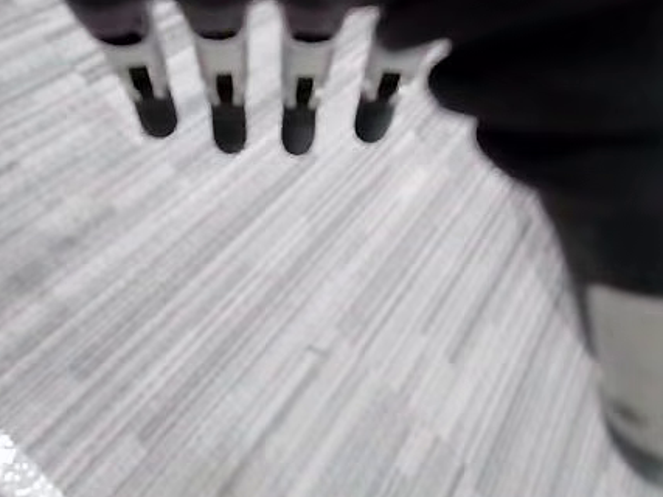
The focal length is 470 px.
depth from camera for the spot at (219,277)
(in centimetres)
53.0 centimetres.

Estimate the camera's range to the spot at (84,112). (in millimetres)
511 millimetres.

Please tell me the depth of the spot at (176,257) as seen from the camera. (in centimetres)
51.0 centimetres.

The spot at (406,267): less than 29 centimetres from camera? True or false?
False.

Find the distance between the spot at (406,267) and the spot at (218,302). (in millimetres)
290 millimetres.

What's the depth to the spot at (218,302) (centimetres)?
52.0 centimetres.

